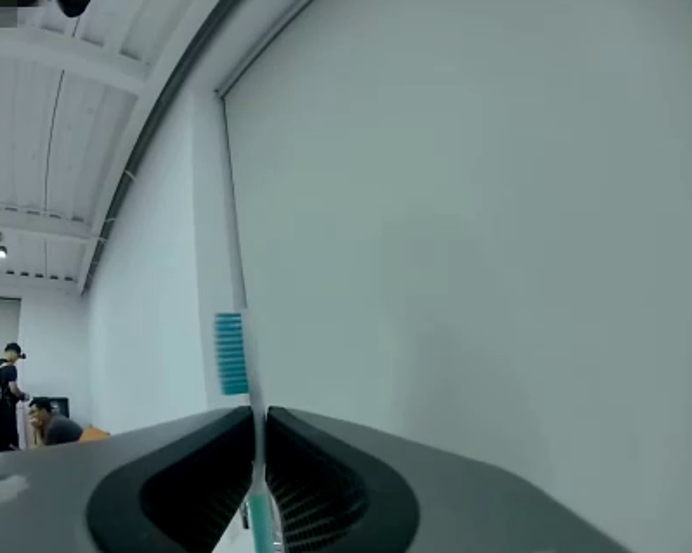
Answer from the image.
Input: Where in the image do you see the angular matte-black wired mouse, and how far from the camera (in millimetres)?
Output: I don't see any angular matte-black wired mouse in this image.
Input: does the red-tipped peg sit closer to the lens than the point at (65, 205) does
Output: I'd need a view that shows the red-tipped peg, and this one doesn't.
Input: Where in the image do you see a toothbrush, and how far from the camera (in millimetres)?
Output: (235, 359), 95 mm
